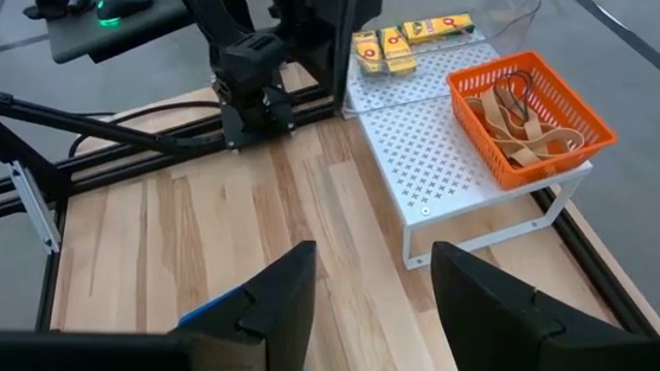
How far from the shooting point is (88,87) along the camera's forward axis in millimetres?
2252

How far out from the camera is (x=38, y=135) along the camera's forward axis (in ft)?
2.110

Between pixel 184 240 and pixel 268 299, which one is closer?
pixel 268 299

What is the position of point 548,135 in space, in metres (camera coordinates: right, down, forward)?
(0.238, -0.054, 0.414)

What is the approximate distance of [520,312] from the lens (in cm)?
6.4

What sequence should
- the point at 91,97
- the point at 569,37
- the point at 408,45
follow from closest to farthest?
the point at 408,45 → the point at 569,37 → the point at 91,97

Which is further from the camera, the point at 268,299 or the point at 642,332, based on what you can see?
the point at 642,332

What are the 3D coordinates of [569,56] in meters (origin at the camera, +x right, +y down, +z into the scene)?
(1.231, -0.664, 1.944)

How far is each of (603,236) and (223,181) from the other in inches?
55.74

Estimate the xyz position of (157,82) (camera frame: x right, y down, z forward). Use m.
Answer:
(-0.971, -0.579, 2.186)

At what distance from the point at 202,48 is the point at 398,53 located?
2.055 meters

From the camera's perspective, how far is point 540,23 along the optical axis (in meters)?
2.118

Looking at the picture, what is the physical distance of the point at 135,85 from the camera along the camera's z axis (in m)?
2.193

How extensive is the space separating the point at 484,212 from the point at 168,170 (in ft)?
1.751

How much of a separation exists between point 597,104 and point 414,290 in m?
1.746

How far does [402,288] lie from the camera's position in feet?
1.680

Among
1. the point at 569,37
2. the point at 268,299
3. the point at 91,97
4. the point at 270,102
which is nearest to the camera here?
the point at 268,299

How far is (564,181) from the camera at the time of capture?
425mm

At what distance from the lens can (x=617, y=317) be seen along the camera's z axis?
449mm

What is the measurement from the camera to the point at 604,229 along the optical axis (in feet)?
4.614

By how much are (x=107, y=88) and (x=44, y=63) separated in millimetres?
635

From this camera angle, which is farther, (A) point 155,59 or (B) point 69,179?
(A) point 155,59

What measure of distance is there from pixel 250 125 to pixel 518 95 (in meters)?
0.426
